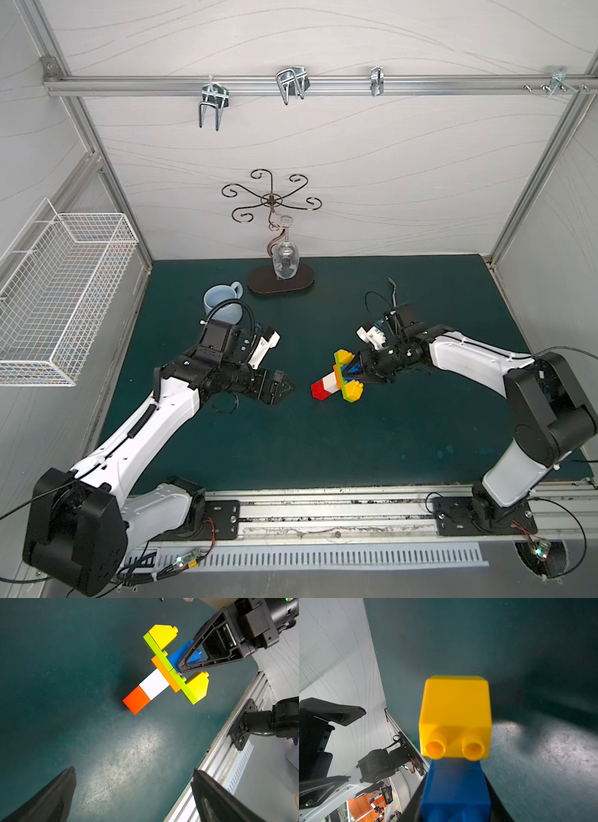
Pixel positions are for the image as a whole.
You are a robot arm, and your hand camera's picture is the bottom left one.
the yellow prongs at (163, 635) relative offset (hand frame) (inches; positive means right and up and forward) = (1.6, 3.6, 5.5)
the green crossbar at (157, 650) lateral offset from the jaws (inches; count right as positive) = 1.3
gripper line to the green crossbar at (157, 650), vertical (wrist cam) (inches; count up as positive) = 2.9
gripper centering move for the whole fork at (155, 683) (inches; count right and up as positive) = (1.3, 1.1)
forward distance from fingertips along the gripper's pointing direction to the green crossbar at (157, 650) (inches) = 5.3
the whole fork at (155, 683) approach depth from fingertips (inches) = 5.2
